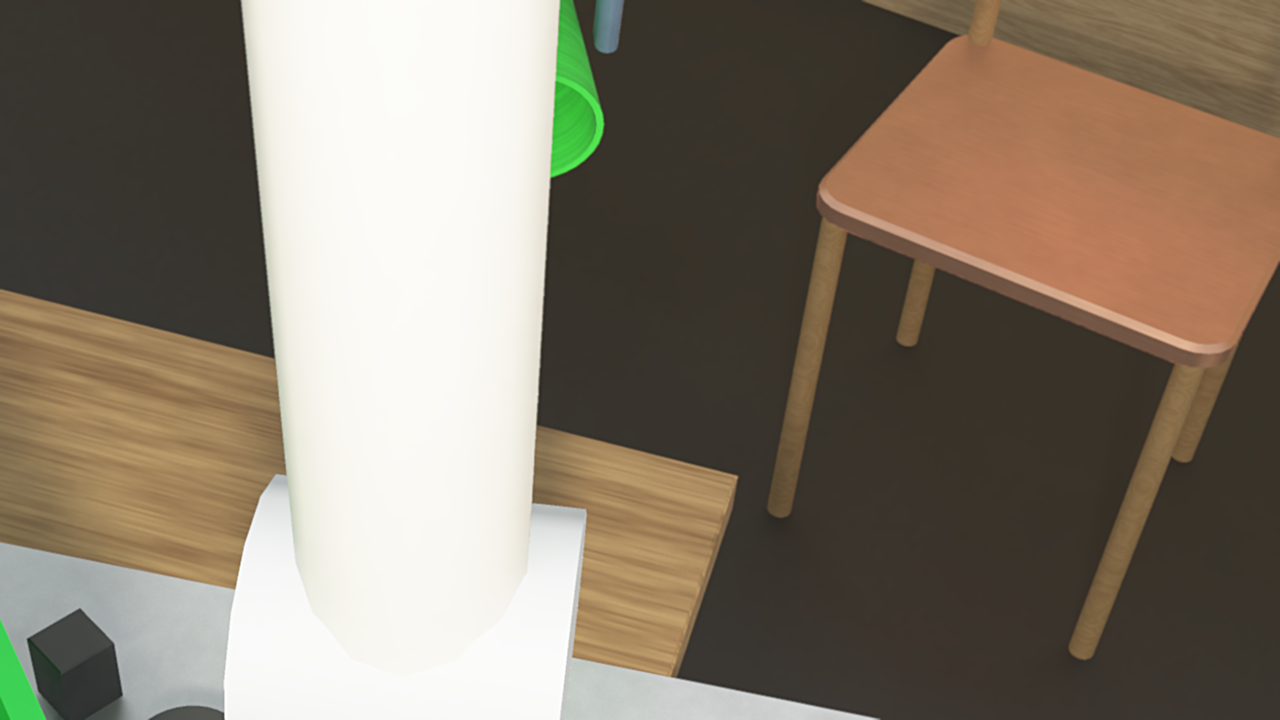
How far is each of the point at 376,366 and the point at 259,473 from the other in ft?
1.512

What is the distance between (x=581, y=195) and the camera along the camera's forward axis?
100.55 inches

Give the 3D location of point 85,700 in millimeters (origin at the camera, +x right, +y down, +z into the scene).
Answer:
(-255, 156, 818)

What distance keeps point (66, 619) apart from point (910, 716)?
124.0 centimetres

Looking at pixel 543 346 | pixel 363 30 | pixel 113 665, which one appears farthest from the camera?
pixel 543 346

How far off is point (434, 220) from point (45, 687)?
1.477 feet

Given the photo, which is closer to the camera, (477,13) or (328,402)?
(477,13)

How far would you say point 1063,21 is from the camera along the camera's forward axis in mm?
2877

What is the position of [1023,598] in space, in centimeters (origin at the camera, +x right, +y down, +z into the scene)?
(43.9, 27.3, 204.0)

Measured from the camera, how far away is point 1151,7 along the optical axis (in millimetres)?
2787

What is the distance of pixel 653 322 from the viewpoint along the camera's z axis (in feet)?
7.724

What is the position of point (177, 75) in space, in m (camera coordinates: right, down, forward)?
(-0.700, -0.431, 2.697)

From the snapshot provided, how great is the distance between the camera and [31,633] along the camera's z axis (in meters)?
0.861

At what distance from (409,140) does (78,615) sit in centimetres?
45.1

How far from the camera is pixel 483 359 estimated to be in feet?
1.723

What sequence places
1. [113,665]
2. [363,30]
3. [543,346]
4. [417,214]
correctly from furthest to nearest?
[543,346] > [113,665] > [417,214] > [363,30]

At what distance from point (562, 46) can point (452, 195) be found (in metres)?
0.344

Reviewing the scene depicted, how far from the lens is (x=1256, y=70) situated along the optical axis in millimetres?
2756

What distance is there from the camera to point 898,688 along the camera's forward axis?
1926mm

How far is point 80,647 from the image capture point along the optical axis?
808 millimetres

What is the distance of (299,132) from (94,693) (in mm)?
446

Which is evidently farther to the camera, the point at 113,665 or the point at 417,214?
the point at 113,665
